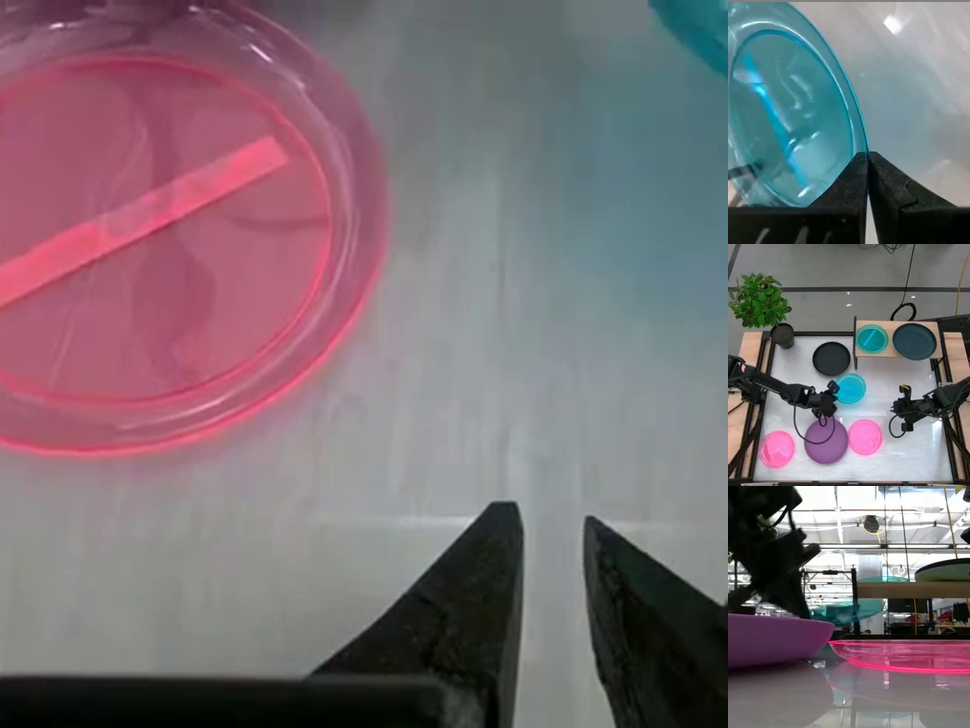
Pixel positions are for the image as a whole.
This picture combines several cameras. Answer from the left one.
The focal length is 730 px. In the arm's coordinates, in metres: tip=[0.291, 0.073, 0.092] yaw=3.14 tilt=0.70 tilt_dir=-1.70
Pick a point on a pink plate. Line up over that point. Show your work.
Pink plate: at (92, 223)
Spot straight below the gripper: (475, 587)
Error right in the picture ≈ -0.117 m
Error up in the picture ≈ 0.104 m
Picture right, in the arm's axes = (cos(yaw), sin(yaw)) = (cos(3.14), sin(3.14)) = (-1.000, 0.002)
Picture up, in the arm's axes = (-sin(yaw), cos(yaw)) = (-0.002, -1.000)
Move = error right × picture right + error up × picture up = -0.117 × (-1.000, 0.002) + 0.104 × (-0.002, -1.000) = (0.117, -0.104) m
Goal = tip + move = (0.291, 0.073) + (0.117, -0.104) = (0.408, -0.031) m
Distance to move = √(0.117² + (-0.104)²) = 0.157 m
Lined up to begin with (within 0.02 m)? 0.157 ≥ 0.02, so no
